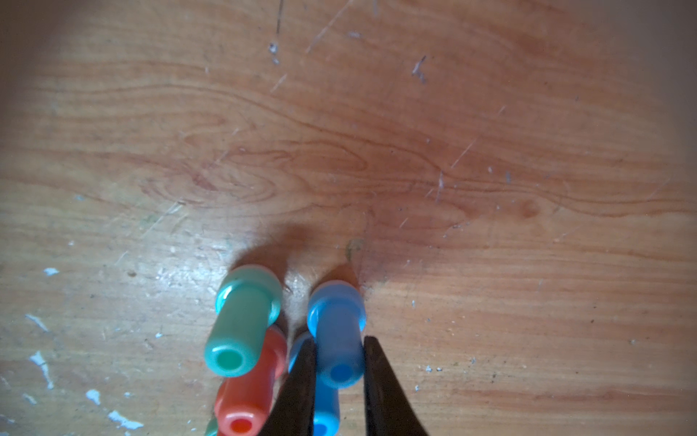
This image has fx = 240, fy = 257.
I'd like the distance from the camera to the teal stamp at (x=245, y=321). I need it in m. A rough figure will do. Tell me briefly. The camera is 0.08 meters from the teal stamp at (x=245, y=321).
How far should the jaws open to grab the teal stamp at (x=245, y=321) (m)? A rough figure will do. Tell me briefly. Something like 0.02 meters.
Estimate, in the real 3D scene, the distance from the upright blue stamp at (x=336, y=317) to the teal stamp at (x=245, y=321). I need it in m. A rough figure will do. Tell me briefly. I get 0.03 meters.
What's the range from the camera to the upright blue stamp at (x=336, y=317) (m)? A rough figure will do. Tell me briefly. Its depth is about 0.10 meters.
